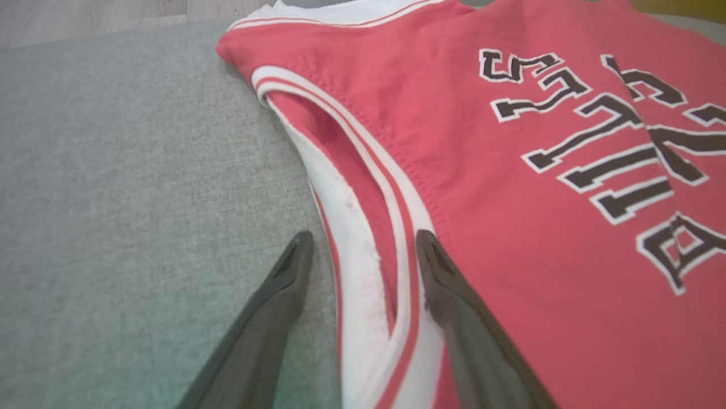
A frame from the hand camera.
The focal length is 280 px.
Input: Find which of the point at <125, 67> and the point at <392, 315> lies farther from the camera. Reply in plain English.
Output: The point at <125, 67>, I'd say.
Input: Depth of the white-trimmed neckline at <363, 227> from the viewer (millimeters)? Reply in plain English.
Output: It's 102 mm away.
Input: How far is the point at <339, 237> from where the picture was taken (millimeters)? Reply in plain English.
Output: Approximately 103 mm.
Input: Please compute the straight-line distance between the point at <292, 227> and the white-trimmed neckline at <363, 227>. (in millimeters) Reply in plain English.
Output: ~28 mm
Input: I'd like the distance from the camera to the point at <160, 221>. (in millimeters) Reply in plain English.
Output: Roughly 105 mm from the viewpoint.
